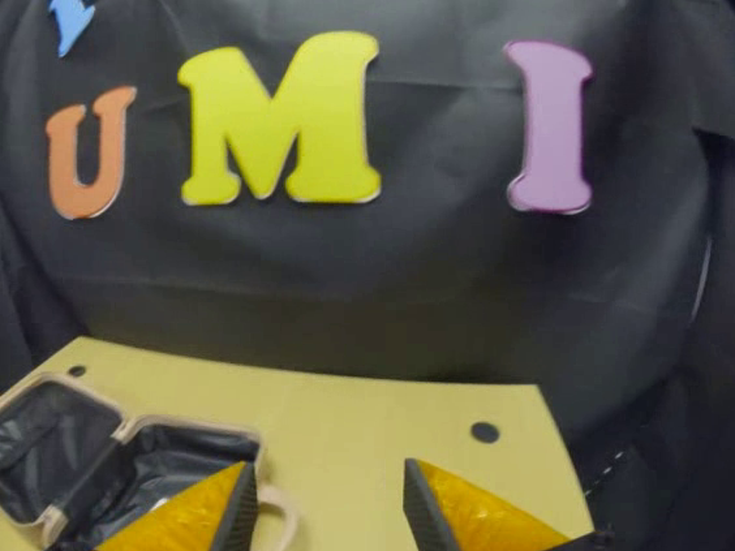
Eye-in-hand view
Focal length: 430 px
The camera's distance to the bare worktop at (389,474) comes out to 57.3 centimetres.
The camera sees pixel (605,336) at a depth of 78.0 centimetres.
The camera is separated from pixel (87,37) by 72.8 centimetres.
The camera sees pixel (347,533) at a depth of 45.5 centimetres.
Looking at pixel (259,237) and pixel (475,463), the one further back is pixel (259,237).
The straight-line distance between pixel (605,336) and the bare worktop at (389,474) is 54.2 centimetres.
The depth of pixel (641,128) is 65.2 centimetres.
